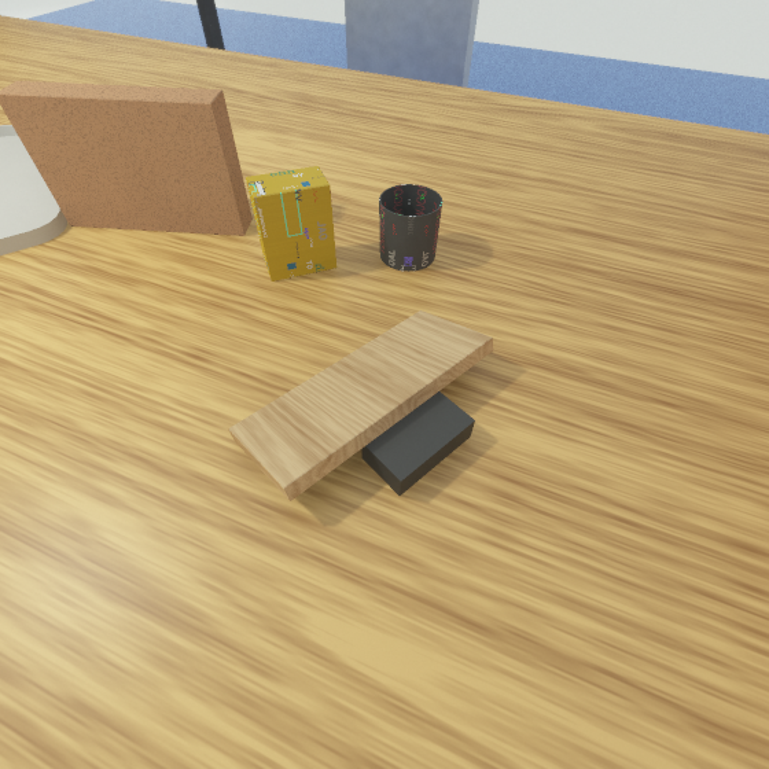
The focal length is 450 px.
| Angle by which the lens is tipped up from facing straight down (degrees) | 40 deg |
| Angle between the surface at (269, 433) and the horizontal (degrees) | 17 deg |
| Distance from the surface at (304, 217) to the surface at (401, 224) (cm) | 8.1cm |
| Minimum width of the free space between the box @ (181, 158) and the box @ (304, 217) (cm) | 4.8cm |
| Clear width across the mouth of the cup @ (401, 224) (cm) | 5.3cm |
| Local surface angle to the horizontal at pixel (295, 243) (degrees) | 90 deg |
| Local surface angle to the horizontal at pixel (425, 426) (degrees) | 0 deg |
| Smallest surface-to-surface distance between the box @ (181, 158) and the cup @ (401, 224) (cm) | 13.7cm |
